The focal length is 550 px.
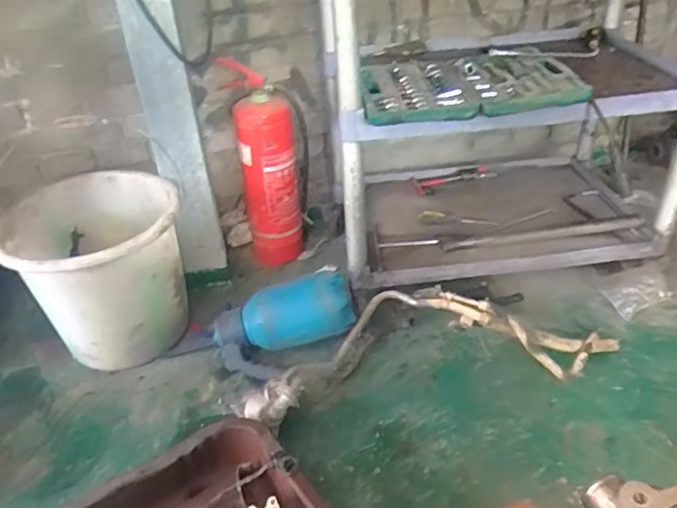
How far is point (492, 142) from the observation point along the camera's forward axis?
100.8cm

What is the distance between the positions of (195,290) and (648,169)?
3.266 ft

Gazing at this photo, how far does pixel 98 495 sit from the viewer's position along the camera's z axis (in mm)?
772

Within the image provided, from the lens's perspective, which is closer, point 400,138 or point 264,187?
point 400,138

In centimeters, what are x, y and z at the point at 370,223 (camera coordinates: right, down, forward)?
(6.3, -6.0, 109.5)

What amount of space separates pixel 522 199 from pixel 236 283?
2.194 feet

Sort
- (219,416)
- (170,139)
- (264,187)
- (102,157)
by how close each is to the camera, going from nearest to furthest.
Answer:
(219,416)
(170,139)
(102,157)
(264,187)

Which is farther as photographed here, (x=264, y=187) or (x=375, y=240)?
(x=264, y=187)

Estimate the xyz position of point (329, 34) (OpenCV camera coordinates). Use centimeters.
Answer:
(-1.8, -46.2, 116.6)

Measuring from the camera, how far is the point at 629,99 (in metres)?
0.989

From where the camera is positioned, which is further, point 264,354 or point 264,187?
point 264,187

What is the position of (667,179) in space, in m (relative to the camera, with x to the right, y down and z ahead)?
(0.647, -0.146, 1.078)

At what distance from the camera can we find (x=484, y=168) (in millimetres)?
1048

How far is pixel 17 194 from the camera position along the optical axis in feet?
3.640

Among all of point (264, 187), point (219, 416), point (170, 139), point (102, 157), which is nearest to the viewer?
point (219, 416)

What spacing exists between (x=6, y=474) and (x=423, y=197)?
2.844 feet

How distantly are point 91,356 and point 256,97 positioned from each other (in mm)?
648

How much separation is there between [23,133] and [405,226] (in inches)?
30.71

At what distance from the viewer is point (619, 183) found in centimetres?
106.7

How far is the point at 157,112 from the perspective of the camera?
3.491 feet

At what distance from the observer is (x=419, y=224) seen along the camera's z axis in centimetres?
110.5

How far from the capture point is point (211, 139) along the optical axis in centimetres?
132.0

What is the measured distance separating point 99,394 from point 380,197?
2.098 ft
